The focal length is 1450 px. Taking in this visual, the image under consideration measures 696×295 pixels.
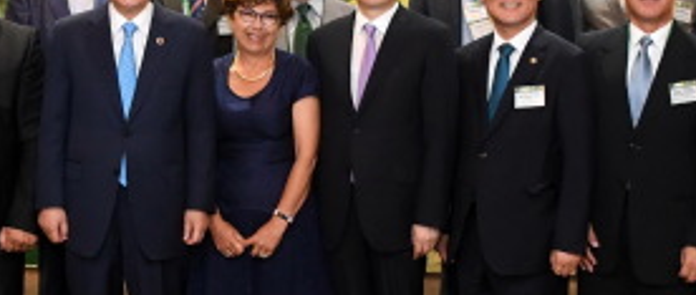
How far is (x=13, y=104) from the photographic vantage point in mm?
4152

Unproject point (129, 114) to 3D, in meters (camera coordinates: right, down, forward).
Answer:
(-0.61, -0.09, 4.05)

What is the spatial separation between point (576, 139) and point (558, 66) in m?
0.21

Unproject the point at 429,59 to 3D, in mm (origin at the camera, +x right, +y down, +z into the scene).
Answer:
(228, -246, 4053)

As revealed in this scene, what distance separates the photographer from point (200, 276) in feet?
14.0

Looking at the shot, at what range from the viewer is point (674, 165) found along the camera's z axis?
399 centimetres

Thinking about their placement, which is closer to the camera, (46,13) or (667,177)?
(667,177)

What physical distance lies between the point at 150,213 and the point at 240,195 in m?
0.27

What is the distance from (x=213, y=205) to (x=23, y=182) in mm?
557

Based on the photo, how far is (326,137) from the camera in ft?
13.5

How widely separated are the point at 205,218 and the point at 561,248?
995 mm

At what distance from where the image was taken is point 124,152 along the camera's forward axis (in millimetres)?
4031

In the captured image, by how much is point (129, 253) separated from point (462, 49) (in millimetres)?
1123

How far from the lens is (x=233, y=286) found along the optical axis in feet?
13.7

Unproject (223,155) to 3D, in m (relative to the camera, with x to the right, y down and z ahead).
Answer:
(-0.36, 0.02, 4.15)

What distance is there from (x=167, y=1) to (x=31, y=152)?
929 millimetres

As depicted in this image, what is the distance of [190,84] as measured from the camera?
13.3ft

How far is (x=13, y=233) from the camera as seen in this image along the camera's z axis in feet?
13.6

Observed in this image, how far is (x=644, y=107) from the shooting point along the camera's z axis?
400cm
